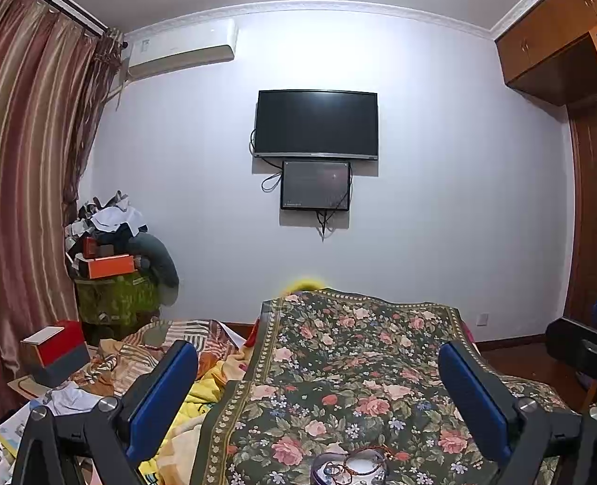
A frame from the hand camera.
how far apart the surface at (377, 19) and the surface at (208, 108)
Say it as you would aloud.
One hundred thirty-six centimetres.

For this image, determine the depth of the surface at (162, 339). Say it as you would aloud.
One hundred eight centimetres.

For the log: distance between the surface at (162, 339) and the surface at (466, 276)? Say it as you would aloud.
One hundred eighty-one centimetres.

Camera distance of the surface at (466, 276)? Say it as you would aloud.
One hundred sixty-nine centimetres.

